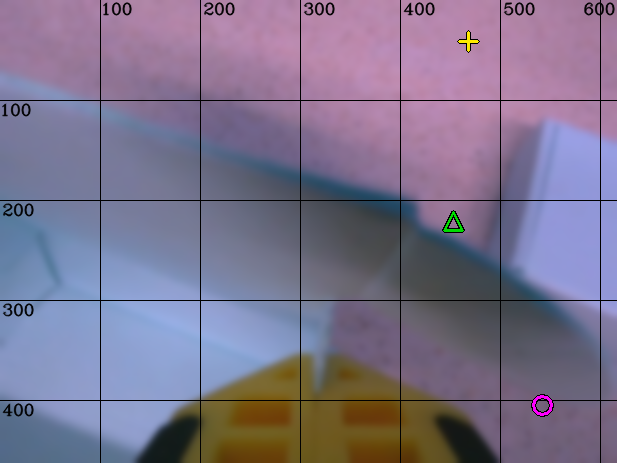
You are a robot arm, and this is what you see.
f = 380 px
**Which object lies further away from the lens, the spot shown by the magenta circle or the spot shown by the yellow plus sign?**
spot shown by the yellow plus sign

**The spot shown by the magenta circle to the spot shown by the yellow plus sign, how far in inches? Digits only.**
10.5

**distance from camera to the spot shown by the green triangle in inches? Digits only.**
9.1

